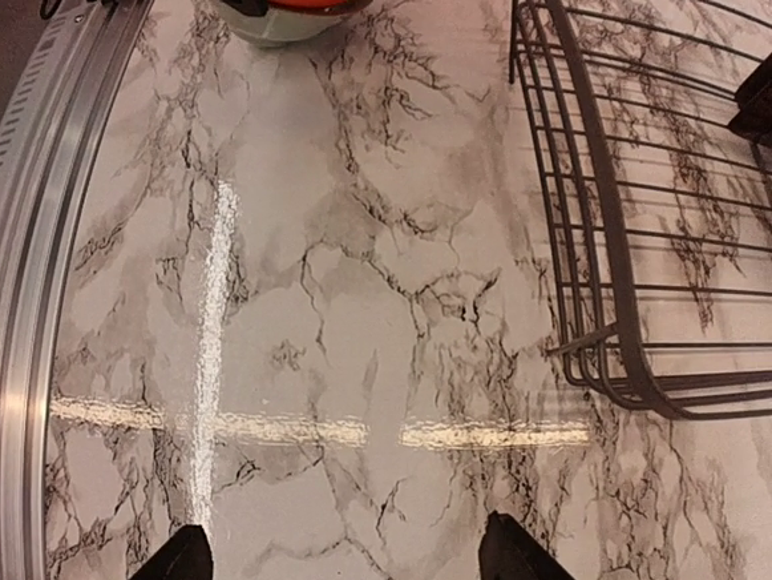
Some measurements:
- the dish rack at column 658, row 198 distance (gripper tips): 265 millimetres
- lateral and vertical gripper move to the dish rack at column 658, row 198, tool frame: right 195 millimetres and up 51 millimetres
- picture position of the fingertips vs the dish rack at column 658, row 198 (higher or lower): lower
